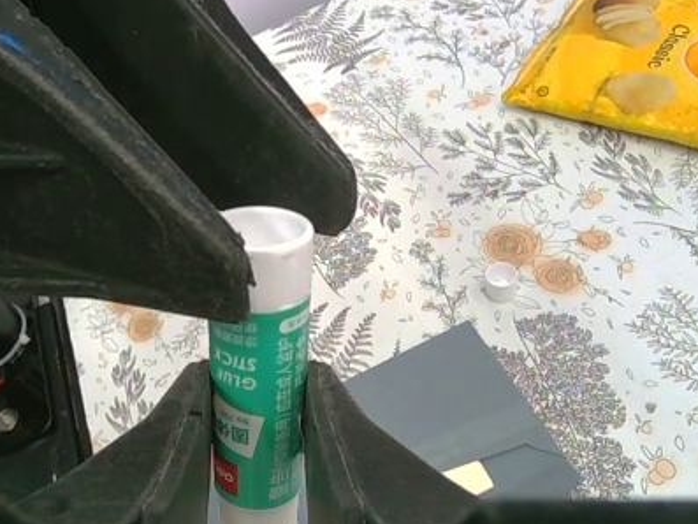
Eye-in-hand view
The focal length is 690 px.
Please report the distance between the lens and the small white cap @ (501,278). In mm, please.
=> About 483 mm.
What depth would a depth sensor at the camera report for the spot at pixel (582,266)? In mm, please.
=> About 492 mm.
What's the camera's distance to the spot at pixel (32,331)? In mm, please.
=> About 539 mm.
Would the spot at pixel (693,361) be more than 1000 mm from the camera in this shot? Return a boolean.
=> False
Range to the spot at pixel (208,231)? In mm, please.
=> About 102 mm.
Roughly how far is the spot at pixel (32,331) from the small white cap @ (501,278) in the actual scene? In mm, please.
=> About 369 mm.
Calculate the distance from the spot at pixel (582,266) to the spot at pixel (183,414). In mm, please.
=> About 426 mm.
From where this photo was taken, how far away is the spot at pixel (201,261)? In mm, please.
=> About 103 mm.
